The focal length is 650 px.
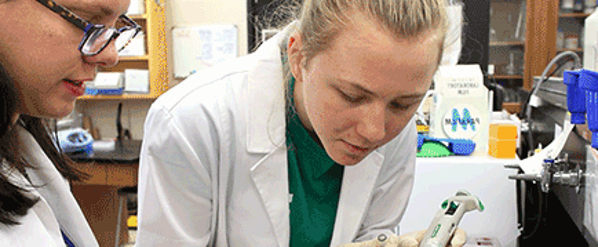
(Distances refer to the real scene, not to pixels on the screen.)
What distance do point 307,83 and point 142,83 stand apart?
4.78m

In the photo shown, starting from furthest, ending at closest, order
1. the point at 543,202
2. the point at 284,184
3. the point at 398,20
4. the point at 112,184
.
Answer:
1. the point at 112,184
2. the point at 543,202
3. the point at 284,184
4. the point at 398,20

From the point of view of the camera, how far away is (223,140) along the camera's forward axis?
1.32m

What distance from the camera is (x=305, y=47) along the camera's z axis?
124 centimetres

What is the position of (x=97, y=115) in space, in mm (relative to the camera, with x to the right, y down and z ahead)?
(-1969, -77, 6346)

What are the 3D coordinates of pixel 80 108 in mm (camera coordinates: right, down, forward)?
(-2131, -144, 6349)

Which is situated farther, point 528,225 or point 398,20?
point 528,225

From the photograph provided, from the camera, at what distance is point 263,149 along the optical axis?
1.34 m

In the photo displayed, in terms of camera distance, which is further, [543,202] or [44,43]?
[543,202]

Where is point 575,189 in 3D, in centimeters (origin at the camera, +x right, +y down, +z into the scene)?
(70, 17, 164)

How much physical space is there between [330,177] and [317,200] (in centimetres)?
6

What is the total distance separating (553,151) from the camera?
67.0 inches

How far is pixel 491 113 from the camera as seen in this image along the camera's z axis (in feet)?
7.41

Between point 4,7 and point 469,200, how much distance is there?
0.89m

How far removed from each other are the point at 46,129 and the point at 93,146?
12.1ft

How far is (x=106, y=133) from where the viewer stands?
20.9 feet

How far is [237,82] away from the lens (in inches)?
54.3

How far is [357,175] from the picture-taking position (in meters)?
1.46

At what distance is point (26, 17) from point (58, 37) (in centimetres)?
4

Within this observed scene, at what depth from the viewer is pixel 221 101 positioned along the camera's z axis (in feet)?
4.35

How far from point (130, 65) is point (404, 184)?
15.9ft

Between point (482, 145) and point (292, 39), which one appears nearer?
point (292, 39)

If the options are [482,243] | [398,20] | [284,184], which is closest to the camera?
[398,20]
